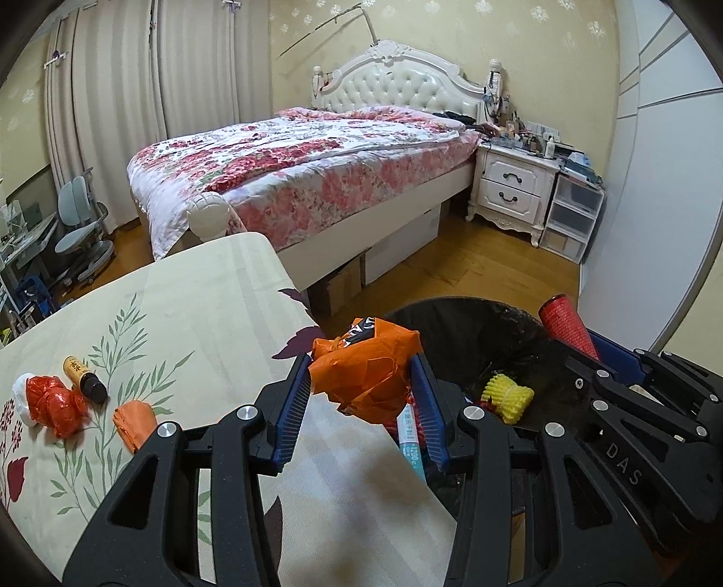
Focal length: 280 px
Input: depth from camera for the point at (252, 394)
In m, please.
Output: 0.169 m.
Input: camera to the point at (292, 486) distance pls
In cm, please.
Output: 12.4 cm.
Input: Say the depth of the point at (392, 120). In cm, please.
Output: 152.0 cm.
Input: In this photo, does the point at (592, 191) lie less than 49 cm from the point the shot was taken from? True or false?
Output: False.
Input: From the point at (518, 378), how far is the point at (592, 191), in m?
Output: 1.556 m.
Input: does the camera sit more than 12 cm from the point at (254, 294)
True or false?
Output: True.
